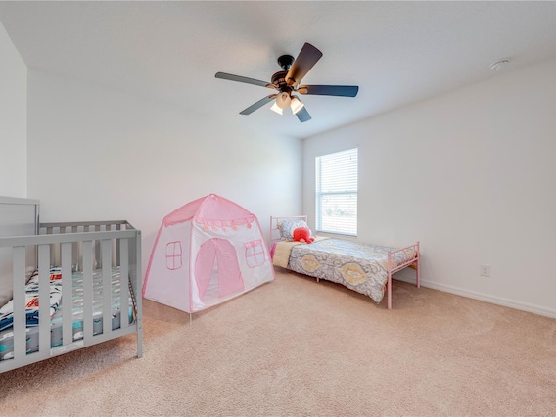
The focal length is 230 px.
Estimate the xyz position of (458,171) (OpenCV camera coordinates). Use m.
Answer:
(2.00, -0.40, 2.47)

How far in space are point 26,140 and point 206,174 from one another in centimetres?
171

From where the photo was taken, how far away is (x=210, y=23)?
1.65 meters

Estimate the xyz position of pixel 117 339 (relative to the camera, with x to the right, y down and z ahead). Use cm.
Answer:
(-124, 102, 184)

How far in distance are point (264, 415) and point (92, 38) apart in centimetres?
280

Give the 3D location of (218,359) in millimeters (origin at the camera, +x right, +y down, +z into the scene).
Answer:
(-398, 1026, 1579)

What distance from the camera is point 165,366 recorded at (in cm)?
152

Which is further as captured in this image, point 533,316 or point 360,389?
point 533,316

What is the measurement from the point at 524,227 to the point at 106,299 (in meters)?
3.47

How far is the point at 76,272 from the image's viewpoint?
2304mm

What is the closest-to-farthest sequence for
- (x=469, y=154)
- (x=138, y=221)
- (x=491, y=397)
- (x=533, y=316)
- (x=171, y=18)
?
1. (x=491, y=397)
2. (x=171, y=18)
3. (x=533, y=316)
4. (x=469, y=154)
5. (x=138, y=221)

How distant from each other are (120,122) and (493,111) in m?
3.98

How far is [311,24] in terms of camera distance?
1.62m

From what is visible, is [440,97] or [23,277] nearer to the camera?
[23,277]

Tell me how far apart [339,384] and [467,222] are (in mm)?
2202

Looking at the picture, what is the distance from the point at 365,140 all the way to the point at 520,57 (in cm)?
168

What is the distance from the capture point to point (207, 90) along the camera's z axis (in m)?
2.59

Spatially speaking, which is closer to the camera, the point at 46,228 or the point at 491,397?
the point at 491,397

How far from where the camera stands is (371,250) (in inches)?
116

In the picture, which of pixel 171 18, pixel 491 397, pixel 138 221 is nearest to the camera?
pixel 491 397

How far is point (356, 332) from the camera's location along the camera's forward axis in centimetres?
184

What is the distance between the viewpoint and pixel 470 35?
1682mm

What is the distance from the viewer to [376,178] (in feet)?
10.7
